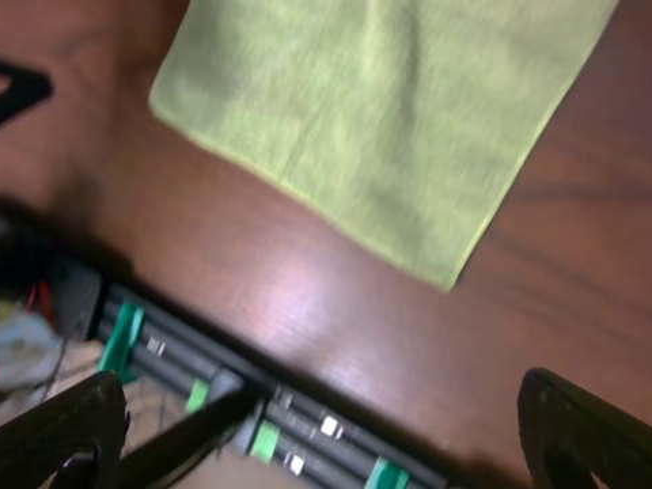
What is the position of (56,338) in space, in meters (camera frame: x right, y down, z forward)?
(-0.237, 0.083, 0.380)

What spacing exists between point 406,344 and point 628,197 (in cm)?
15.9

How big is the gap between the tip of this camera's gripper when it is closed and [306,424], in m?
0.233

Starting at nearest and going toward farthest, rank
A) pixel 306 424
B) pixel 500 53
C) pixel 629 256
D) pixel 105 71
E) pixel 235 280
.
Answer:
pixel 629 256, pixel 500 53, pixel 306 424, pixel 235 280, pixel 105 71

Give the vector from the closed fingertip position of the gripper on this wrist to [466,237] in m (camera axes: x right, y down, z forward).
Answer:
(0.093, -0.039, 0.191)

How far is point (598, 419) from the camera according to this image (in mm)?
72

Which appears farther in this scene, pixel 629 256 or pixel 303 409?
pixel 303 409

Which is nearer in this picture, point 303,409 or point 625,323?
point 625,323

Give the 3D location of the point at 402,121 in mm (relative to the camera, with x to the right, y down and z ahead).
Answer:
(52, -83, 299)

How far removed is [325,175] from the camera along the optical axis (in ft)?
1.050

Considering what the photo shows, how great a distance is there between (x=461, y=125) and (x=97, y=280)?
309mm

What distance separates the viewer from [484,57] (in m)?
0.279

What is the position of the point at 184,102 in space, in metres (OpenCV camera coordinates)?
(-0.118, -0.118, 0.363)

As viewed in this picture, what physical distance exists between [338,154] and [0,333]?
0.302 meters

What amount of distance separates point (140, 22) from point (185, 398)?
12.66 inches

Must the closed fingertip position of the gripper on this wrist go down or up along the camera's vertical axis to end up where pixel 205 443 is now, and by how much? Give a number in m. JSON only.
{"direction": "down", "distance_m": 0.087}

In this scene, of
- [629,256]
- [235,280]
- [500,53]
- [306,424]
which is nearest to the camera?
[629,256]

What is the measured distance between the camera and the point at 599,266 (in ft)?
0.856

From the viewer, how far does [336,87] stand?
1.034 ft

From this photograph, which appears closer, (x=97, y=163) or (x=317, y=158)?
(x=317, y=158)

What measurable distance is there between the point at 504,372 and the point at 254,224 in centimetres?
20.4

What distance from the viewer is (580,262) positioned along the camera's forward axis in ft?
0.866

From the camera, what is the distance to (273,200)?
1.102 ft

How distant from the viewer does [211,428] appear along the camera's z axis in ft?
0.894

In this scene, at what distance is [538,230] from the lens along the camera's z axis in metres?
0.272

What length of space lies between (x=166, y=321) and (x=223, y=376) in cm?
6.7

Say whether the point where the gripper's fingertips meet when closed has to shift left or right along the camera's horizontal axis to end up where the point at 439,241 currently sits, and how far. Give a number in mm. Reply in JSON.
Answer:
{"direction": "right", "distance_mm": 77}
